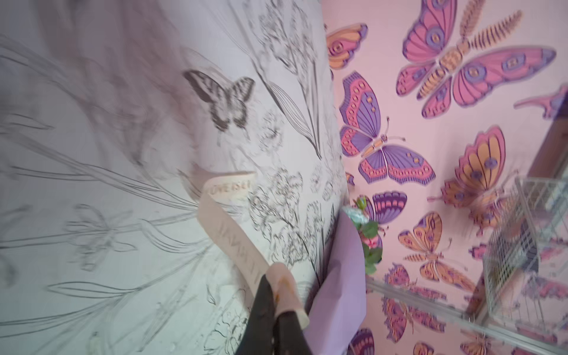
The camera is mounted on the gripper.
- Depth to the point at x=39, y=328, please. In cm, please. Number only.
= 11.0
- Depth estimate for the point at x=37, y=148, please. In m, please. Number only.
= 0.105
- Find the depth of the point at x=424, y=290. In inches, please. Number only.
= 31.8
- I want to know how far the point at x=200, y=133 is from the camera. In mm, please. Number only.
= 183
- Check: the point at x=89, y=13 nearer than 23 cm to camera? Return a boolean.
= true
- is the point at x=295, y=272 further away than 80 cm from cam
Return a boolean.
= false
